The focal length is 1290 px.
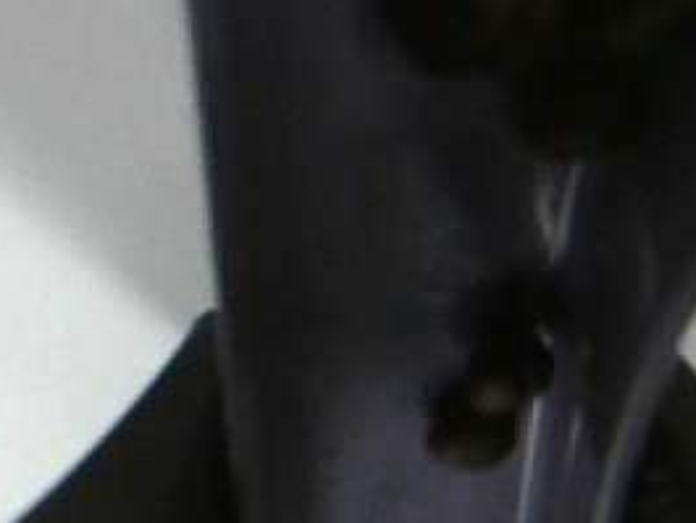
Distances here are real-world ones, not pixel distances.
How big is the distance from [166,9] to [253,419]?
0.115 feet

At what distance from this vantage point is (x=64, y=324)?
0.444 feet

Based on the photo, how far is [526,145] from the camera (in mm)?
102

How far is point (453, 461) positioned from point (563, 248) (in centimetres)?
2.4

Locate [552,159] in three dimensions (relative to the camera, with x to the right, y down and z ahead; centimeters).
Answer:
(1.6, -0.8, 10.2)

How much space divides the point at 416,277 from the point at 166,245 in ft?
0.089

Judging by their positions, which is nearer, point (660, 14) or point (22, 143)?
point (660, 14)

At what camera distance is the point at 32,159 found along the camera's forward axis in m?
0.119

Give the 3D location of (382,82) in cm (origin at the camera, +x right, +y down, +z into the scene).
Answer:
(0.3, -1.4, 10.0)

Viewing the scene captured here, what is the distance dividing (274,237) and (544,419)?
3.0 centimetres

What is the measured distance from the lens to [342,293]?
0.369ft

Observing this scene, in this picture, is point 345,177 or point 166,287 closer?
point 345,177

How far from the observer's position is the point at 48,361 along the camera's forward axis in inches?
5.50

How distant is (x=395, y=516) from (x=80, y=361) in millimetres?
37

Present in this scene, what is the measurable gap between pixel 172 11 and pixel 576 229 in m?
0.038

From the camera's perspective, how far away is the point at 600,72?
0.315 feet

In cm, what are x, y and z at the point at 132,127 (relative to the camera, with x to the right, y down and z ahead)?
(-1.9, -1.2, 11.5)

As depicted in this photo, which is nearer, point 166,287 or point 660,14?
point 660,14

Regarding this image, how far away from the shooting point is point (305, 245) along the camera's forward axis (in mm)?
110

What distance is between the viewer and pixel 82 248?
127 mm

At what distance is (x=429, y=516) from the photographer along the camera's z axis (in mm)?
129
